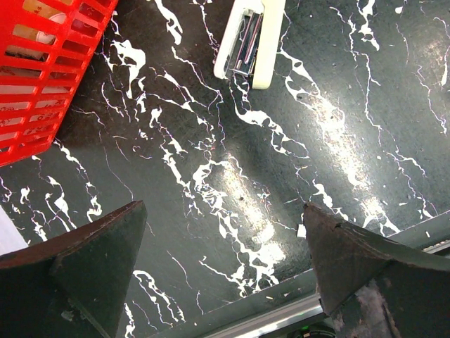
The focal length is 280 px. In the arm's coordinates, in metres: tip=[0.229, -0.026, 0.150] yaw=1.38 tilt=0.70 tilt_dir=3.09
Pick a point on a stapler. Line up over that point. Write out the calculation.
Stapler: pixel (255, 20)
Spot straight below the gripper: (240, 167)
Offset right in the picture ≈ 0.013 m
Offset up in the picture ≈ 0.133 m
Picture right, in the arm's axes = (cos(yaw), sin(yaw)) = (cos(1.38), sin(1.38)) = (0.190, 0.982)
Picture up, in the arm's axes = (-sin(yaw), cos(yaw)) = (-0.982, 0.190)
Move = offset right × picture right + offset up × picture up = 0.013 × (0.190, 0.982) + 0.133 × (-0.982, 0.190) = (-0.128, 0.038) m
Target = tip + move = (0.229, -0.026) + (-0.128, 0.038) = (0.101, 0.012) m
Distance to move = √((-0.128)² + 0.038²) = 0.134 m
Already lined up (within 0.02 m)? 0.134 ≥ 0.02, so no
